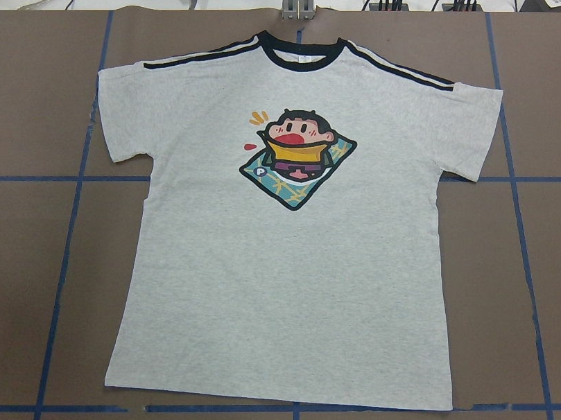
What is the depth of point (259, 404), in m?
0.760
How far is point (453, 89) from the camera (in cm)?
96.5
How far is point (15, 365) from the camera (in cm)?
77.2
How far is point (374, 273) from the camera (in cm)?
83.3
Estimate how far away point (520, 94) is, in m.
0.974
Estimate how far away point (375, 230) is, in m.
0.858
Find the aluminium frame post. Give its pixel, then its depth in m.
(297, 3), 0.987 m
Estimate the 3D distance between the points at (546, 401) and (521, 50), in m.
0.702
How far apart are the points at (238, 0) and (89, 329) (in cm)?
85.8
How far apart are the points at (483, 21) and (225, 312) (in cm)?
81.1
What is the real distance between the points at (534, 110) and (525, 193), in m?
0.186
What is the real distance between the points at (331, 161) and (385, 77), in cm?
22.3
